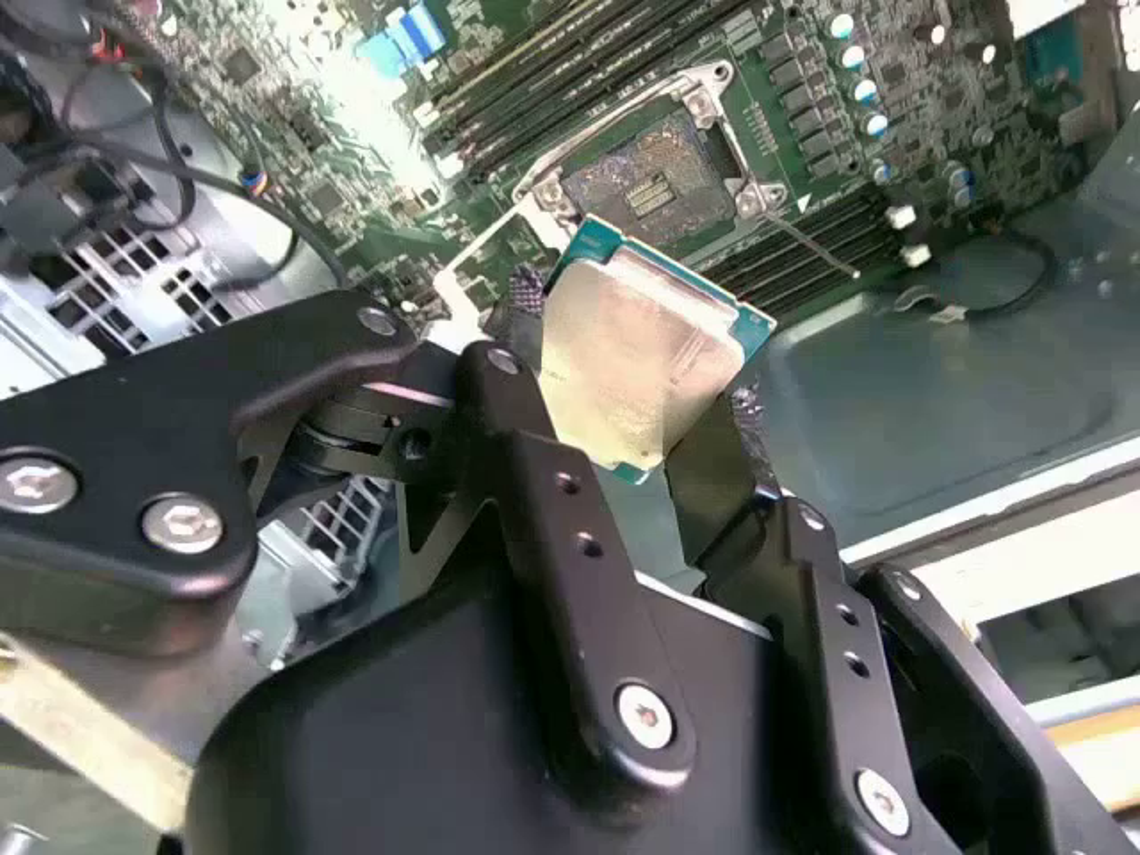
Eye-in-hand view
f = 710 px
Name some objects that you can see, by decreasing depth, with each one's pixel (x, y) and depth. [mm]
black cable: [236, 285]; 350 mm
black cable: [187, 193]; 309 mm
black cable: [301, 230]; 308 mm
metal CPU socket: [661, 187]; 299 mm
black cable: [252, 139]; 298 mm
black RAM slot: [483, 159]; 296 mm
green motherboard: [795, 155]; 294 mm
black RAM slot: [492, 114]; 286 mm
black cable: [1042, 250]; 285 mm
black RAM slot: [549, 47]; 271 mm
black cable: [36, 38]; 265 mm
black cable: [40, 162]; 232 mm

